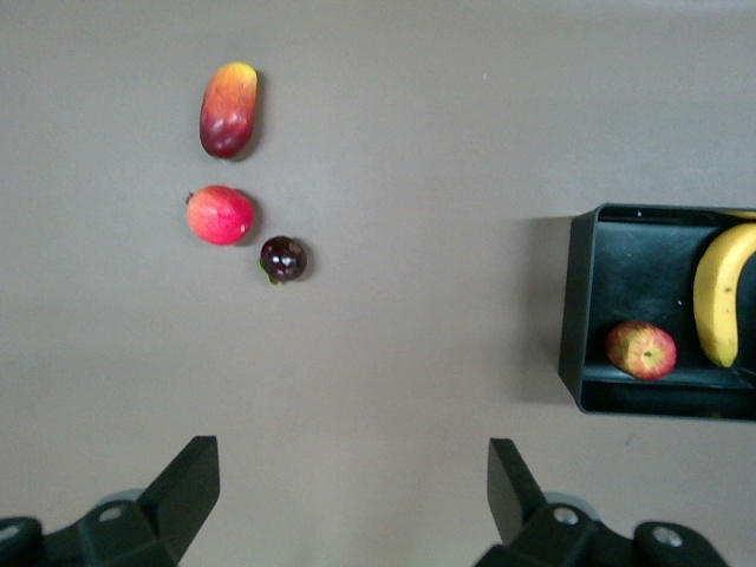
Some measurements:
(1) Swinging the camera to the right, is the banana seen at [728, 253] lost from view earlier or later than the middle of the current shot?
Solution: later
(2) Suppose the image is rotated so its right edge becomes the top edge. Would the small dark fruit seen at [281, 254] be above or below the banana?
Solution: below
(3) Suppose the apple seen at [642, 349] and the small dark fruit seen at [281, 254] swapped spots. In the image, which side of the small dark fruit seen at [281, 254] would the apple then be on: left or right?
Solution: left
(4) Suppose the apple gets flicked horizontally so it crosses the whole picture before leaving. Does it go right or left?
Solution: left
